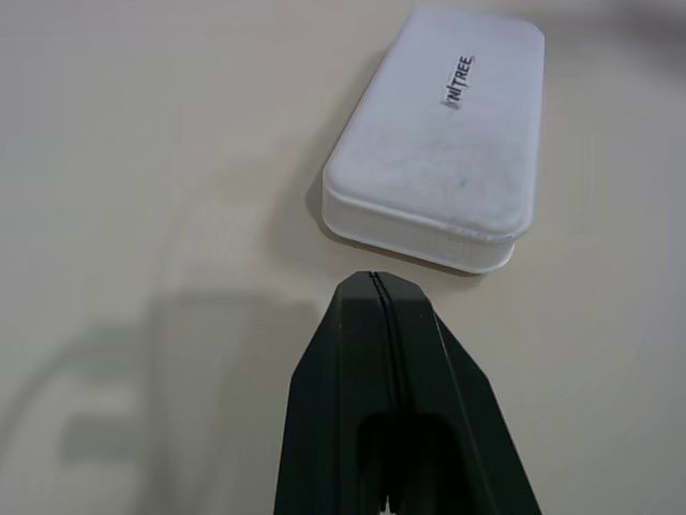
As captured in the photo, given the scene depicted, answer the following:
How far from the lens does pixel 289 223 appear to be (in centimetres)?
17.8

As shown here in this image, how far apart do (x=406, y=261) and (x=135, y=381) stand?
105mm

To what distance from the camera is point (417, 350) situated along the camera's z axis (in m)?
0.06

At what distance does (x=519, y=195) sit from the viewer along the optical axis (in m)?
0.15

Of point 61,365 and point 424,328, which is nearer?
point 424,328

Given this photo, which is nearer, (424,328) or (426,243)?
(424,328)

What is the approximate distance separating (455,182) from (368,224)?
34mm

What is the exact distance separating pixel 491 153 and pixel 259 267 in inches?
3.86

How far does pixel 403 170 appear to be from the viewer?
15.4 centimetres

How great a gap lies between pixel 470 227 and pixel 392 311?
0.272ft

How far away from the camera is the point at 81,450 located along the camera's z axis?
13.1 cm

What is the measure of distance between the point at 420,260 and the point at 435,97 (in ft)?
0.23

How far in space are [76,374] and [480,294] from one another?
0.475 feet

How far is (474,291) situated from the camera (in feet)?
0.51

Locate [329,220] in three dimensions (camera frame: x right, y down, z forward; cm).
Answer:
(-0.5, -1.5, 16.5)

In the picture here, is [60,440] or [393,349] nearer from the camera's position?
[393,349]

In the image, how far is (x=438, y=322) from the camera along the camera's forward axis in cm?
7.2

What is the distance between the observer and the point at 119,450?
0.13 m

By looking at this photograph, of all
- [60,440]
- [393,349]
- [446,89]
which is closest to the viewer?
[393,349]

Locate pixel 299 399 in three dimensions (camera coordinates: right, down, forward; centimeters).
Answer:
(-0.6, 2.1, 6.3)

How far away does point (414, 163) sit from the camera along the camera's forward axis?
156 millimetres

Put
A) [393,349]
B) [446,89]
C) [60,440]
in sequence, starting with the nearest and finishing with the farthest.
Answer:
[393,349]
[60,440]
[446,89]

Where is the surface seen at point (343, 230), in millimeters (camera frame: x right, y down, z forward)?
(0, -11, 164)
